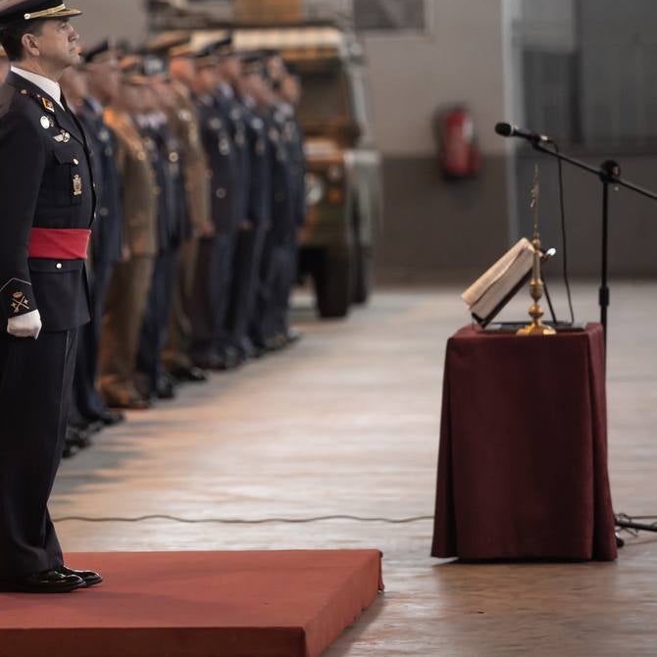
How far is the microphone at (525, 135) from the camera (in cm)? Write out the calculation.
Edges: (495, 124), (551, 142)
True size parallel to the image plane ~ 19.9 cm
Apparent size = sqrt((551 - 495)**2 + (142 - 124)**2) = 59 px
Focal length ~ 3690 px
Distance from the camera = focal length * true size / apparent size = 3690 * 19.9 / 59 = 1244.6 cm
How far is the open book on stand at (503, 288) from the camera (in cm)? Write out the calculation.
Edges: (552, 248), (479, 325)
True size parallel to the image plane ~ 35.2 cm
Apparent size = sqrt((552 - 479)**2 + (325 - 248)**2) = 106 px
Distance from the camera = focal length * true size / apparent size = 3690 * 35.2 / 106 = 1225.4 cm
